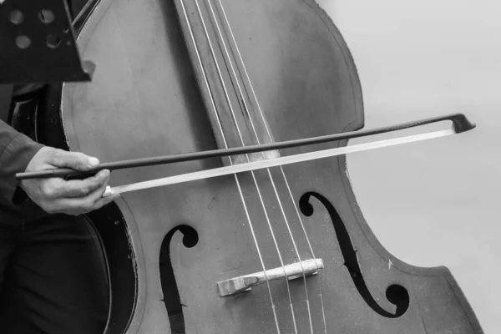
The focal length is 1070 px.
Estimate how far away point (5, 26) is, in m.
1.160
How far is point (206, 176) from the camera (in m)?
1.582
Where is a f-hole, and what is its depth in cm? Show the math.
Pixel: (352, 262)
Opposite edges: (306, 194), (399, 316)
Size in pixels = √((399 − 306)² + (316 − 194)²) = 153 px
Actual size ≈ 23.6 cm
Depth = focal length × actual size / size in pixels = 1070 × 23.6 / 153 = 165.0 cm
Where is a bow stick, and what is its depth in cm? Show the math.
Pixel: (263, 164)
Opposite edges: (16, 177), (473, 123)
Size in pixels = √((473 − 16)² + (177 − 123)²) = 460 px
Actual size ≈ 68.5 cm
Depth = focal length × actual size / size in pixels = 1070 × 68.5 / 460 = 159.3 cm
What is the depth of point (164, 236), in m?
1.544
